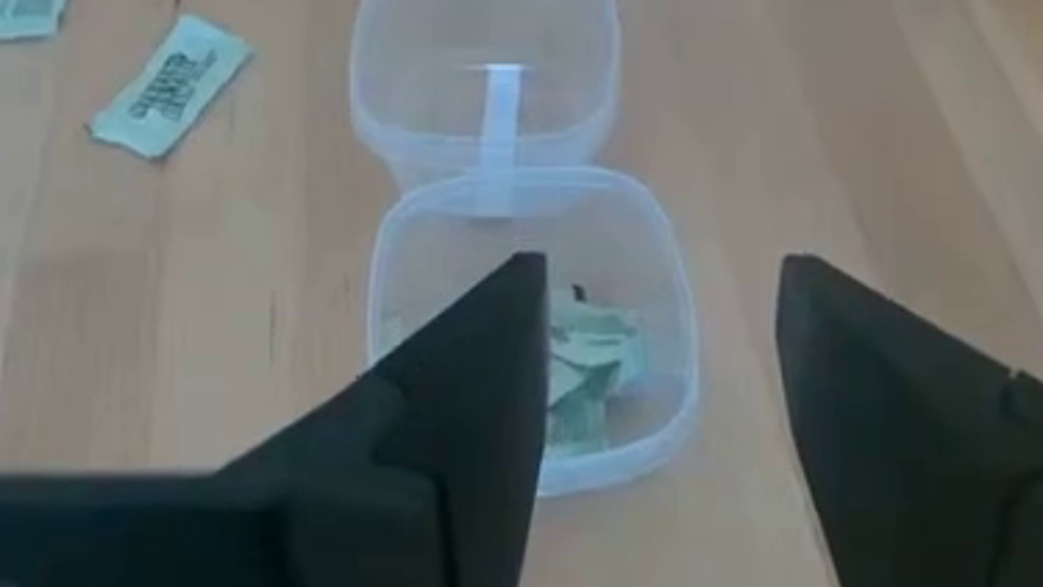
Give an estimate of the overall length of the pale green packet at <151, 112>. 2.4in
